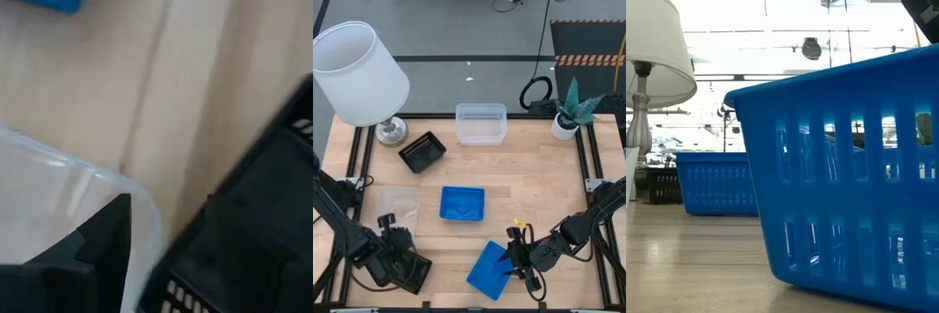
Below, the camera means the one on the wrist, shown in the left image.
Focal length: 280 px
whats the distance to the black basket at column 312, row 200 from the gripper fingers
138mm.
